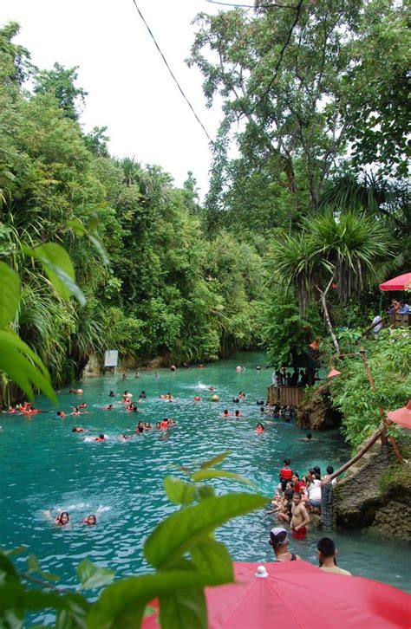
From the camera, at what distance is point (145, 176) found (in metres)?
30.9

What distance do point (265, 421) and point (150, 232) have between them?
16948 millimetres

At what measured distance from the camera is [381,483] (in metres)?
8.43

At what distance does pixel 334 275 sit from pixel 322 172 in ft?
14.3

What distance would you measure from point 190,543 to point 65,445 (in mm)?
15122

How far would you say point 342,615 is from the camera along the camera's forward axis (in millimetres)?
3705

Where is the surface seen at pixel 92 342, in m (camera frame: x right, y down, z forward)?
(-4.97, 1.24, 24.09)

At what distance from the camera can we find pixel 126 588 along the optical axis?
46 cm

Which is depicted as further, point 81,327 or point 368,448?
point 81,327

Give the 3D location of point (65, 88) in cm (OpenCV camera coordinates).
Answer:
(-792, -1278, 3105)

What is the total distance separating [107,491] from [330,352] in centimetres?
633

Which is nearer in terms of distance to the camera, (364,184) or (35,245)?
(35,245)

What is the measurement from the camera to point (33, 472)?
12.5m

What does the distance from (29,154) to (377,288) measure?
1473 cm

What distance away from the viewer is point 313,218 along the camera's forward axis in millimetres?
15719

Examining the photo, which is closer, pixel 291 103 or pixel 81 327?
pixel 291 103

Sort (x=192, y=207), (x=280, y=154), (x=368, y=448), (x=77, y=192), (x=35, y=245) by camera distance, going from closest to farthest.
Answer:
(x=35, y=245) < (x=368, y=448) < (x=280, y=154) < (x=77, y=192) < (x=192, y=207)

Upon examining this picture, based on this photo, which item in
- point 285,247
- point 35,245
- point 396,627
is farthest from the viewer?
point 285,247

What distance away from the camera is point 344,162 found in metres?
16.3

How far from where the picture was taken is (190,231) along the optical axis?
35344 mm

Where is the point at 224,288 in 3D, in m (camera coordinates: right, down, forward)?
(1.25, -1.72, 36.91)

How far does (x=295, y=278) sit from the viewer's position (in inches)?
564

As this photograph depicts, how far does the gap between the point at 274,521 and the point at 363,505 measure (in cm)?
177
